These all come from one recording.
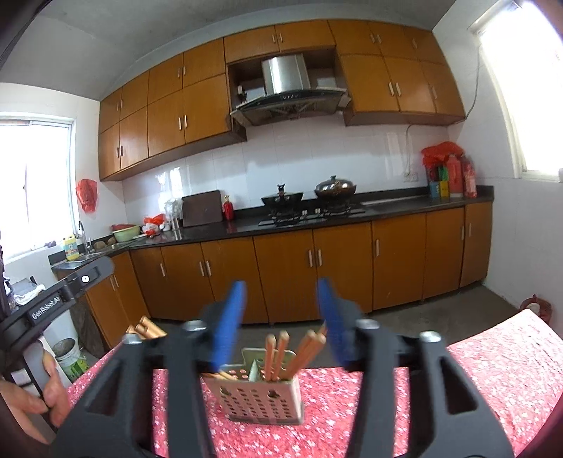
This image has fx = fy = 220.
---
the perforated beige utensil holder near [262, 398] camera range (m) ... 0.24
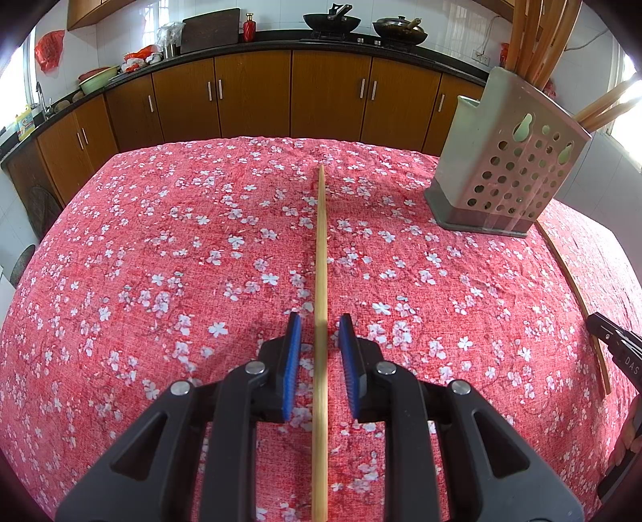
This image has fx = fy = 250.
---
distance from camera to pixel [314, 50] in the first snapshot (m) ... 1.30
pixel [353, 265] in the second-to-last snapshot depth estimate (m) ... 1.36
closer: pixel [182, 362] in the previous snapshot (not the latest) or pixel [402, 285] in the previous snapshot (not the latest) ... pixel [182, 362] in the previous snapshot (not the latest)
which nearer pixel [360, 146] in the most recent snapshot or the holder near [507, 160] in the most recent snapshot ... holder near [507, 160] in the most recent snapshot
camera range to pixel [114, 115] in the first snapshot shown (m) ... 1.54
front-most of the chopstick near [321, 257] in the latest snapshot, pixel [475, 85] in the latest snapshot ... chopstick near [321, 257] in the latest snapshot
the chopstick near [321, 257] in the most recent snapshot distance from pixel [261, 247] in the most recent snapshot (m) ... 0.04
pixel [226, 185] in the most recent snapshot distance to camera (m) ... 0.21
